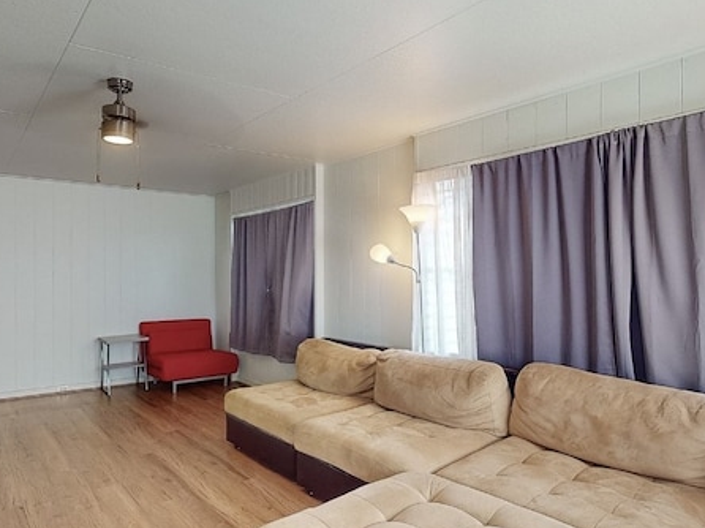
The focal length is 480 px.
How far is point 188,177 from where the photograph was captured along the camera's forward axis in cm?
508

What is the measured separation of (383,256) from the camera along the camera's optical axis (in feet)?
11.7

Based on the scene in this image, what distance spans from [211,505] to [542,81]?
2.98 meters

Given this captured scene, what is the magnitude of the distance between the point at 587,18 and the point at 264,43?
1.34 metres

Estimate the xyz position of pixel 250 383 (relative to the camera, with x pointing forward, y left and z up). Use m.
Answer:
(5.58, 1.22, -1.42)

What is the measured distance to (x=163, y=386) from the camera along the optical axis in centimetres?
543

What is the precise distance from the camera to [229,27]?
6.56ft

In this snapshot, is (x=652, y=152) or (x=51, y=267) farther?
(x=51, y=267)

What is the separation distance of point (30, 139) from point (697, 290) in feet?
14.2

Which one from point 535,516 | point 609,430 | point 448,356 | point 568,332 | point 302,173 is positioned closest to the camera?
point 535,516

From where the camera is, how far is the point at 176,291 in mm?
5993

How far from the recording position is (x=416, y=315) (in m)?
3.59

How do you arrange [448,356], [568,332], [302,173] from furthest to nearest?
[302,173] → [448,356] → [568,332]

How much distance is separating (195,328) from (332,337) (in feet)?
7.19

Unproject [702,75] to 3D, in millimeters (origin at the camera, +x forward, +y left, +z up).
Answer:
(2384, -1579, 857)

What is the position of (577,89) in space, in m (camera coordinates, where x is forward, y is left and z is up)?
(2.80, -1.22, 0.95)

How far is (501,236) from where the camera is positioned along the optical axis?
3.08m

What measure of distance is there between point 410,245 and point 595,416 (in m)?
1.71

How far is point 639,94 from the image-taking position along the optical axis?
8.43 feet

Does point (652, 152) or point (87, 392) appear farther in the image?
point (87, 392)

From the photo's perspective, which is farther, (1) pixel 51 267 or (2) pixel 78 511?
(1) pixel 51 267

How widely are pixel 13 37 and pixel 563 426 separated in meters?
3.09

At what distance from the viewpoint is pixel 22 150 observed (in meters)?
3.82
